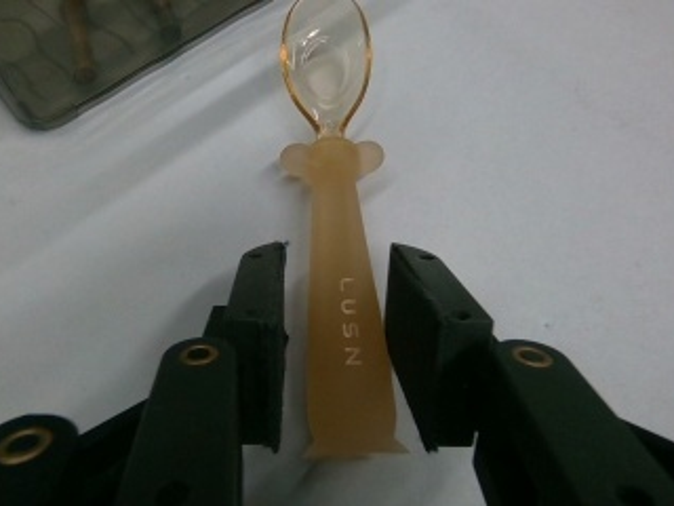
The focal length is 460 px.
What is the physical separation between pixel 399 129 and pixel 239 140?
0.050 m

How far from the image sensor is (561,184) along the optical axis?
0.143 meters

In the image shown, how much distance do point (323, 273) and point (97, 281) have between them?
0.062 meters

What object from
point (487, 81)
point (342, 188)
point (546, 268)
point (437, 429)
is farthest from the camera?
point (487, 81)

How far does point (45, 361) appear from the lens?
0.340 ft

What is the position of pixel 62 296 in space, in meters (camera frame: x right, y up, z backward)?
(-0.070, -0.011, -0.110)

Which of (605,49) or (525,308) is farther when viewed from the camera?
(605,49)

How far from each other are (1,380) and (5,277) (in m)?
0.026

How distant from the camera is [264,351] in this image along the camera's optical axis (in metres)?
0.070

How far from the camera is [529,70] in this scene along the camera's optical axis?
6.32 inches

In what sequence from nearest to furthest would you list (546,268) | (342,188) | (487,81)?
(342,188) < (546,268) < (487,81)

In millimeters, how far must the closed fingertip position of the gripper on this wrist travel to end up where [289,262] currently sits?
15

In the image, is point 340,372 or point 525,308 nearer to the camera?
point 340,372

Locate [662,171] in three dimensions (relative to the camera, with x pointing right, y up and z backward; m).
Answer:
(0.100, 0.025, -0.149)

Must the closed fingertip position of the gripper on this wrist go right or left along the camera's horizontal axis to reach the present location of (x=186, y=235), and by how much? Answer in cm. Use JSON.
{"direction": "left", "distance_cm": 4.0}

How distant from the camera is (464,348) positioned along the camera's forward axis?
7.4 cm

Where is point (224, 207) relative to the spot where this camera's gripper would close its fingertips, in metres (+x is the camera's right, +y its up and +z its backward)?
(-0.031, 0.020, -0.012)

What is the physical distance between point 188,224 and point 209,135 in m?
0.030

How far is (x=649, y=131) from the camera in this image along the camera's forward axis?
0.155 m

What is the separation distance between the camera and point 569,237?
136mm

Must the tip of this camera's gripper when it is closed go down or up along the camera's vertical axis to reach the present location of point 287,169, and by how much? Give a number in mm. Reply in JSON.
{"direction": "up", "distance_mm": 31}

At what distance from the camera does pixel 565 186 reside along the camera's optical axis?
14.3 centimetres

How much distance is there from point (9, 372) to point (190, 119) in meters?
0.084

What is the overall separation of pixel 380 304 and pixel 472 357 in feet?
0.102

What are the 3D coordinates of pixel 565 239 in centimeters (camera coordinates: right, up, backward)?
(6.4, 0.4, -13.5)

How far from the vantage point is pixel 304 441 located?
0.321ft

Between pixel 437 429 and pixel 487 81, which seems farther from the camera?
pixel 487 81
